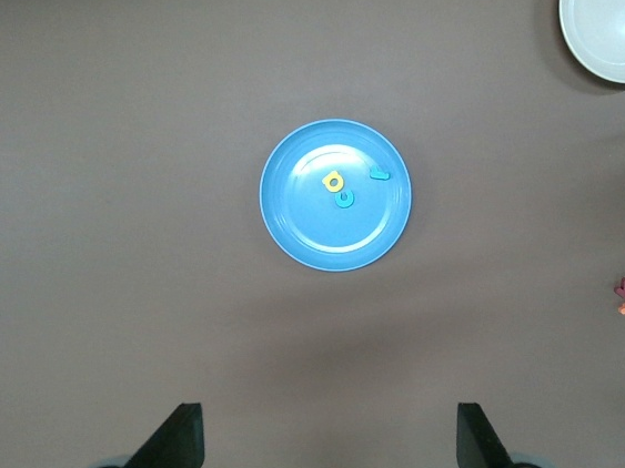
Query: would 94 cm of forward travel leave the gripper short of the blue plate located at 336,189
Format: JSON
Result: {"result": false}
